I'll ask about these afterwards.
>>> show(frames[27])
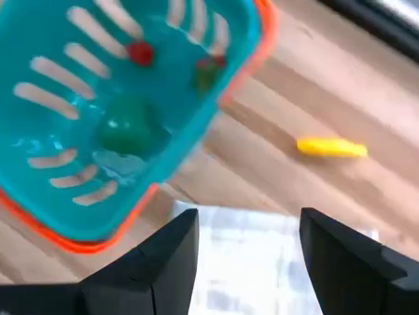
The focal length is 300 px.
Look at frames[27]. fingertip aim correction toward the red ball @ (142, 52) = 91 mm left, 58 mm up
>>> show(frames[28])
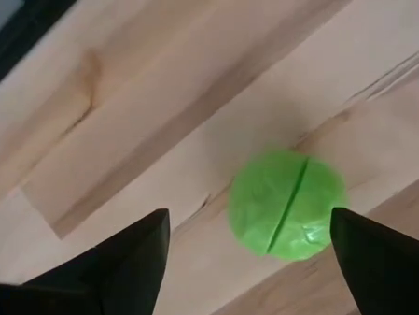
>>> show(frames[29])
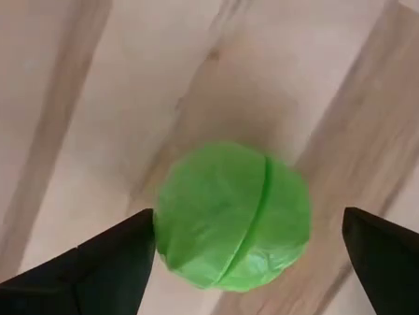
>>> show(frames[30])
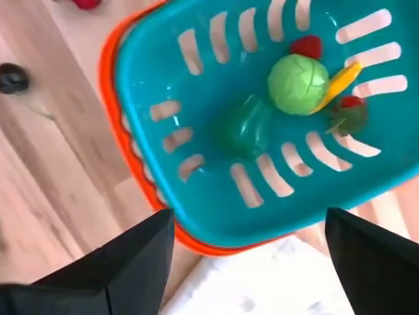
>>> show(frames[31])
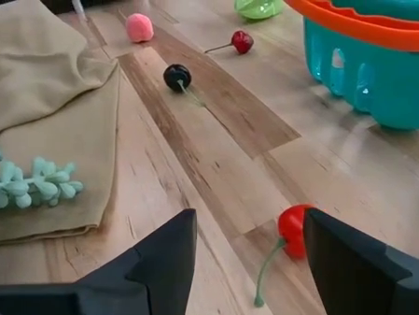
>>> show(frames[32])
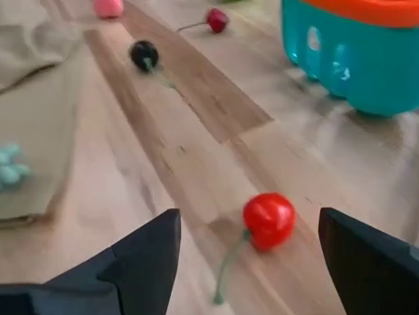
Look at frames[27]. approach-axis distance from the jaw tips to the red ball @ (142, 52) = 219 mm
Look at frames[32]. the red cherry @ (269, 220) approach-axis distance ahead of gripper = 21 mm
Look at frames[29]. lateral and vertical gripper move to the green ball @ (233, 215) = 8 mm left, 10 mm up
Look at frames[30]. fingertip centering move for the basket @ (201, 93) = 32 mm left, 22 mm up
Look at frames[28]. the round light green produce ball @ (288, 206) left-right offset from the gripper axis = 14 mm right
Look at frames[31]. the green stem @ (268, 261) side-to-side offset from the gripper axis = 12 mm right
